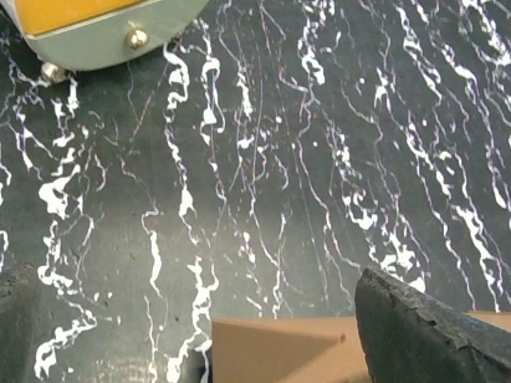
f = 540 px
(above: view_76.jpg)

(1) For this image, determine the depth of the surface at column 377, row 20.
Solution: About 74 centimeters.
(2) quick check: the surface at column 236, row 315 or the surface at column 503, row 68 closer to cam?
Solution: The surface at column 236, row 315.
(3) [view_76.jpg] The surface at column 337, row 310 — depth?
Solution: About 52 centimeters.
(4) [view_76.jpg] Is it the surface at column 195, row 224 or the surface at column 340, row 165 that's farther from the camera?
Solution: The surface at column 340, row 165.
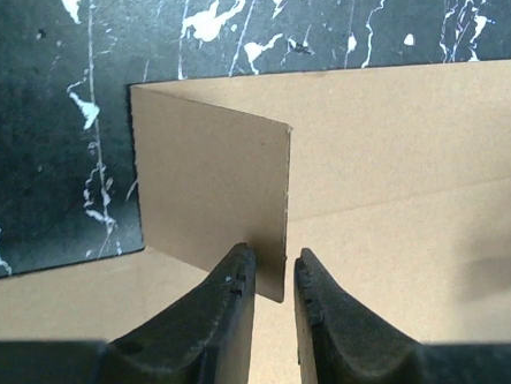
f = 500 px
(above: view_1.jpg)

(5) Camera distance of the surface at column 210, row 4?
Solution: About 16 centimeters.
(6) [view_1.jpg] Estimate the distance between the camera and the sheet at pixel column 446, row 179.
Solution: About 23 centimeters.
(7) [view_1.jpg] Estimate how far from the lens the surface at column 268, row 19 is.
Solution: About 17 centimeters.
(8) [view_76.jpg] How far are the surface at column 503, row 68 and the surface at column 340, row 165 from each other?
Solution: About 32 centimeters.
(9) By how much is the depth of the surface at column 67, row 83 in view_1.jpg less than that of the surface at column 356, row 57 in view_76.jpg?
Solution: 54 centimeters.
